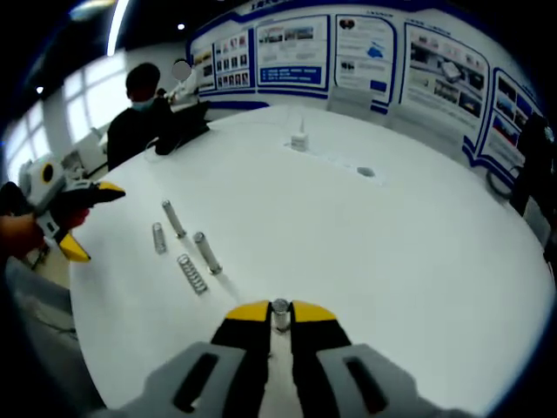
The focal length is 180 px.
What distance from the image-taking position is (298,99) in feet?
6.789

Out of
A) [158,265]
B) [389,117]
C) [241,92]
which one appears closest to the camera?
[158,265]

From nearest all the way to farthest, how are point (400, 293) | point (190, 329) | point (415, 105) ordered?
point (190, 329)
point (400, 293)
point (415, 105)

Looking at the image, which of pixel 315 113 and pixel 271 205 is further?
pixel 315 113

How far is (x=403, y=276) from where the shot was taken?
17.9 centimetres

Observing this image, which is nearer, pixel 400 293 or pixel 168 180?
pixel 400 293

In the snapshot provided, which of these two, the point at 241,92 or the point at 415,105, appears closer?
the point at 415,105

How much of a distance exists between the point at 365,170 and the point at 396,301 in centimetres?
29.0

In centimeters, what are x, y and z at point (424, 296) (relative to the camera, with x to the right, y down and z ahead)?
(17.2, 9.8, 15.5)

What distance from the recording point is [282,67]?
6.130 ft

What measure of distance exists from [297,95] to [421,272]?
248.6 cm

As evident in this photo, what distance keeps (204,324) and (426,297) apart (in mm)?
249

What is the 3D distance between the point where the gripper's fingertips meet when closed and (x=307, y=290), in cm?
5.8

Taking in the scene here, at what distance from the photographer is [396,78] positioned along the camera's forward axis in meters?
1.162

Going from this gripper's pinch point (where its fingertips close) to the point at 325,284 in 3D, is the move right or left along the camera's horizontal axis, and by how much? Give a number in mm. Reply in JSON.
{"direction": "right", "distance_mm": 43}

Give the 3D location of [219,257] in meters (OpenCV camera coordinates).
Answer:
(-0.074, 0.050, 0.206)

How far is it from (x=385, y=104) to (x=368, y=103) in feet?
0.871

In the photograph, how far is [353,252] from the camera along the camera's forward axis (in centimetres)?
21.1

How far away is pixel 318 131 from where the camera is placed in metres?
0.565

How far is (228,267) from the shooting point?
0.643 ft

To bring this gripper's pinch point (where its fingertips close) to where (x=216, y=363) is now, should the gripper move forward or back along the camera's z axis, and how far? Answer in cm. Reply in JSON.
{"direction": "back", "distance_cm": 7.9}

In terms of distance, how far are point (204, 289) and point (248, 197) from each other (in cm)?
16.3

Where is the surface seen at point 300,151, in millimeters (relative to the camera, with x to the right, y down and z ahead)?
(46, -153, 419)

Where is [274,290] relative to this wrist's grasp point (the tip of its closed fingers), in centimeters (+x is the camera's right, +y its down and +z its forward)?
(-1.1, 1.5, 5.1)

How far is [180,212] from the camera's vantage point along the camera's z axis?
0.874 feet

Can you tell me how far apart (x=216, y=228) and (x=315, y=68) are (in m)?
2.306

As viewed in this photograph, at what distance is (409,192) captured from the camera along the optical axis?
1.009 ft
